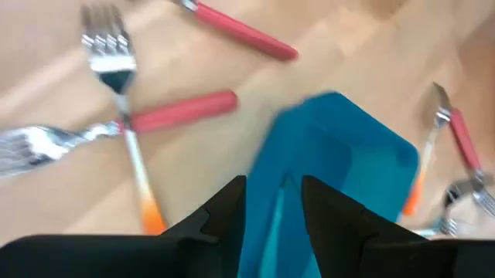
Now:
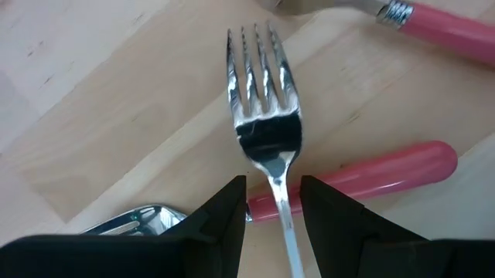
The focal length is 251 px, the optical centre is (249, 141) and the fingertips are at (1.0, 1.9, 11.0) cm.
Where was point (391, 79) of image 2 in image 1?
[196, 44]
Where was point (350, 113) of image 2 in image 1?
[172, 61]
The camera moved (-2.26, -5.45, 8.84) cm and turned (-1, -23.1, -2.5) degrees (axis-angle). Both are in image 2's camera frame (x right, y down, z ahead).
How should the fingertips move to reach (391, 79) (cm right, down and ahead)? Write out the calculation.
In image 1: (196, 44)
Lens distortion: small
Without the rotation = (196, 44) rotated by (1, 23.1, 2.5) degrees = (303, 39)
Disparity in x = 303 − 391 = -88 px
Pixels from centre = 303 − 249 = 54 px
Depth = (focal length × move right − pixels from centre × move ahead) / disparity = (251 × (-2.26) − 54 × 8.84) / (-88) = (-567.26 − 477.36) / (-88) = -1044.62 / (-88) = 11.9 cm
Right of the camera = (x − centre x) × depth / focal length = (391 − 249) × 11.9 / 251 = 6.7 cm
Down from the camera = (y − centre y) × depth / focal length = (79 − 141) × 11.9 / 251 = -2.9 cm
Offset = (right, down, depth) − fingertips = (6.7, -2.9, 11.9) − (1.0, 1.9, 11.0) = (5.7, -4.8, 0.9) cm
Between the fingers? no
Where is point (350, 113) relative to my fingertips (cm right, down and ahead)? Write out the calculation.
In image 1: (172, 61)
Lens distortion: small
Without the rotation = (172, 61) rotated by (1, 23.1, 2.5) degrees = (279, 58)
Disparity in x = 279 − 350 = -71 px
Pixels from centre = 279 − 249 = 30 px
Depth = (focal length × move right − pixels from centre × move ahead) / disparity = (251 × (-2.26) − 30 × 8.84) / (-71) = (-567.26 − 265.2) / (-71) = -832.46 / (-71) = 11.7 cm
Right of the camera = (x − centre x) × depth / focal length = (350 − 249) × 11.7 / 251 = 4.7 cm
Down from the camera = (y − centre y) × depth / focal length = (113 − 141) × 11.7 / 251 = -1.3 cm
Offset = (right, down, depth) − fingertips = (4.7, -1.3, 11.7) − (1.0, 1.9, 11.0) = (3.7, -3.2, 0.7) cm
Between the fingers? no
